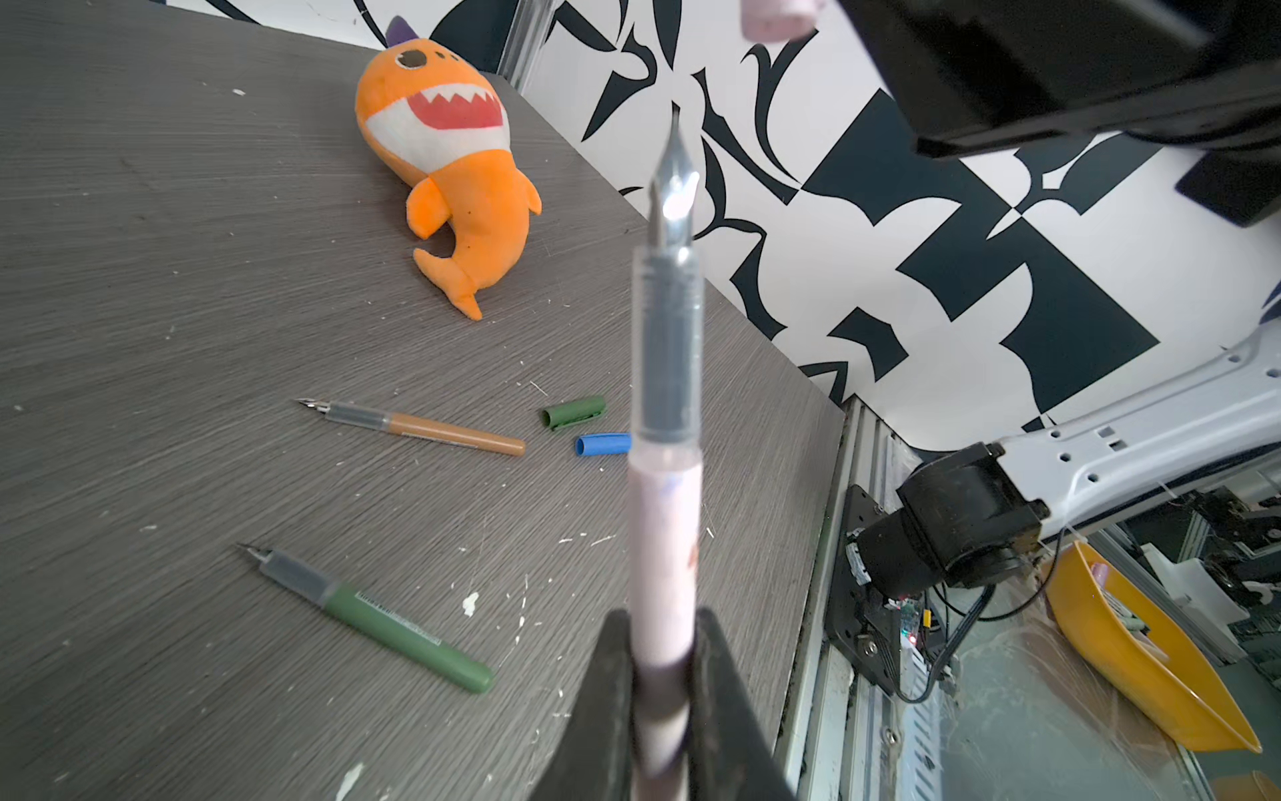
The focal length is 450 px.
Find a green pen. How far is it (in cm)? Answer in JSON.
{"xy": [335, 596], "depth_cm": 19.7}
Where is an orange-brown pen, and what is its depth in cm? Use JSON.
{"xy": [344, 412], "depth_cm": 24.6}
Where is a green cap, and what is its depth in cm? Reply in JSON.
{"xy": [571, 412], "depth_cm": 33.7}
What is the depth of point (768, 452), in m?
0.468
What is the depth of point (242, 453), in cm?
21.6
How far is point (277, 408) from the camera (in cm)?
23.6
